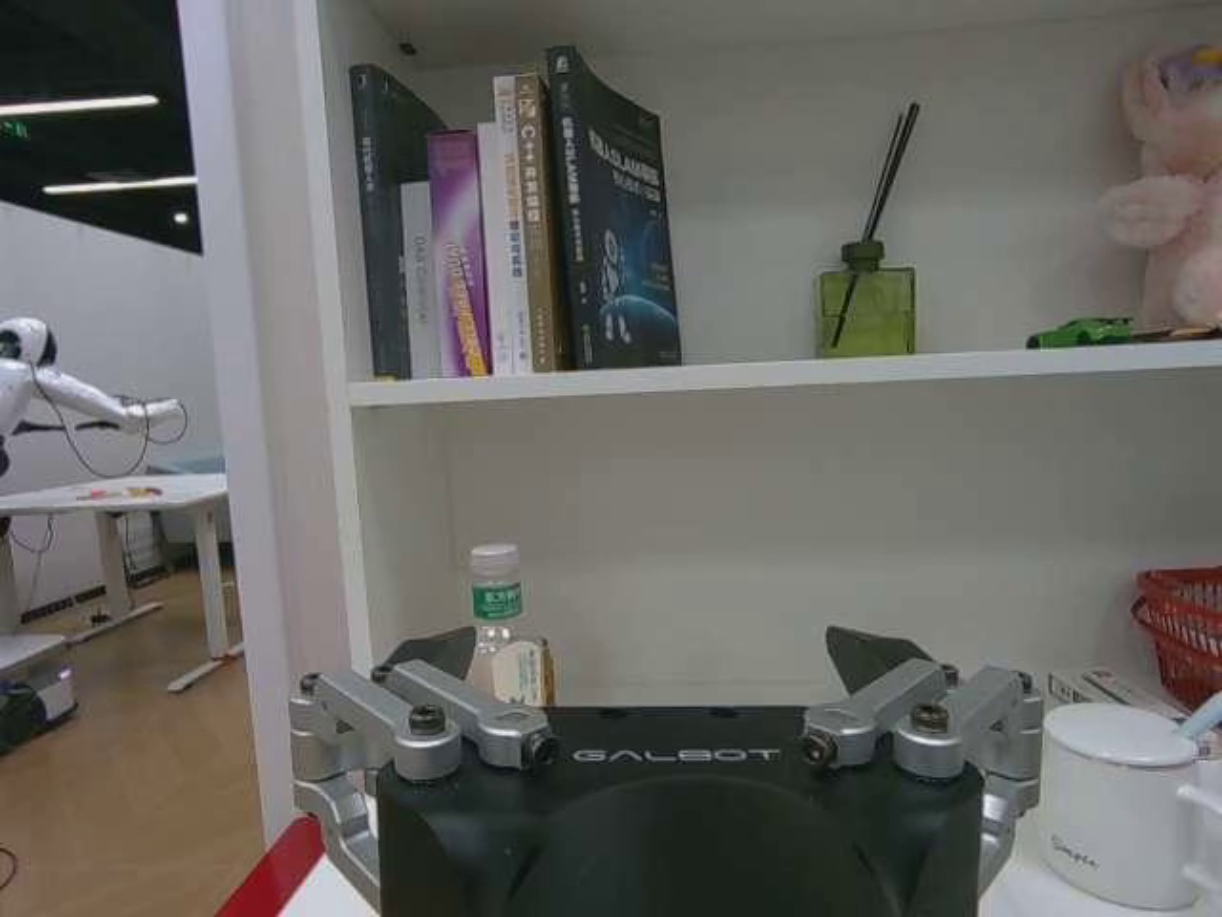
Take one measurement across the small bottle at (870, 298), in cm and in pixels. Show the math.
Actual size: about 9.1 cm
Edges: (820, 298), (913, 298)
Apparent size = 913 - 820 = 93 px
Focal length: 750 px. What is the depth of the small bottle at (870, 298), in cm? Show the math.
Depth = focal length * actual size / apparent size = 750 * 9.1 / 93 = 73.4 cm
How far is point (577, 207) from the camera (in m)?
0.604
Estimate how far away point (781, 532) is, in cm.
81.4
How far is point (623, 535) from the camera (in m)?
0.829
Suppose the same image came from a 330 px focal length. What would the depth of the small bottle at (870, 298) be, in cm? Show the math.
Depth = focal length * actual size / apparent size = 330 * 9.1 / 93 = 32.3 cm
